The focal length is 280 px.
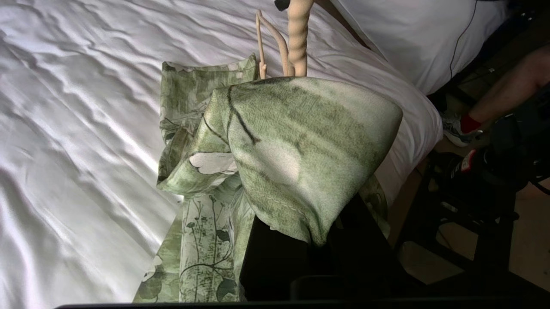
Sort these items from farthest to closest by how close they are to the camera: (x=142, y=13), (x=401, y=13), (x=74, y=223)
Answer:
(x=401, y=13) → (x=142, y=13) → (x=74, y=223)

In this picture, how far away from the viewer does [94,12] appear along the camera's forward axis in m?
0.46

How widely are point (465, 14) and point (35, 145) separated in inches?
45.98

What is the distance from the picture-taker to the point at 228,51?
1.637ft

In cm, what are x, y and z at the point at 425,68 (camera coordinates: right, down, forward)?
(55.8, -33.0, 100.3)

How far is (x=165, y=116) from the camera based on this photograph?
1.316 ft

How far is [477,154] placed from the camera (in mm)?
417

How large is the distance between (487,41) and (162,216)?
124.9 centimetres

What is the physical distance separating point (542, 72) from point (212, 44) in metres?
1.18

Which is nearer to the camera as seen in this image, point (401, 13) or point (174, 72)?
point (174, 72)

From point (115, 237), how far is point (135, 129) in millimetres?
151

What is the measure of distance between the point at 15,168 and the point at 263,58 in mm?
377

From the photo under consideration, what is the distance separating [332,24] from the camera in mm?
609

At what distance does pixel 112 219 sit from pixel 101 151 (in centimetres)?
9.8

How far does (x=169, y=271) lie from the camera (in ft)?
1.04

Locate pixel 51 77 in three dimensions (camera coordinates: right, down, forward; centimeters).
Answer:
(-31.7, -11.7, 39.3)

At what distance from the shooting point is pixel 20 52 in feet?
1.31

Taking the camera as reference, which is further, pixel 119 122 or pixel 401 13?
pixel 401 13

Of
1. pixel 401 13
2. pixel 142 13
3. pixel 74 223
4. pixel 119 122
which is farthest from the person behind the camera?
pixel 401 13

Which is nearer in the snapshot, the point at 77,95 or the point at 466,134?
the point at 77,95

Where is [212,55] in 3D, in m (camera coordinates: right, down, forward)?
(-0.107, -0.184, 0.488)

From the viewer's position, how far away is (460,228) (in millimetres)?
438

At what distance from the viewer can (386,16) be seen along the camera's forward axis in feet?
3.26
